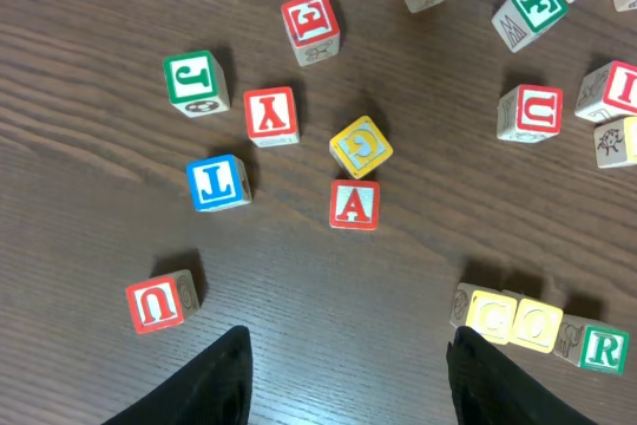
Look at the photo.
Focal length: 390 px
I'm curious, is the yellow-topped cube located at (360, 146) narrower than 6.1 centimeters? Reply YES or NO.
=> YES
Is the red-lettered cube located at (270, 105) narrow enough for fingers limited to a 1.3 centimeters opening? Reply YES or NO.
=> NO
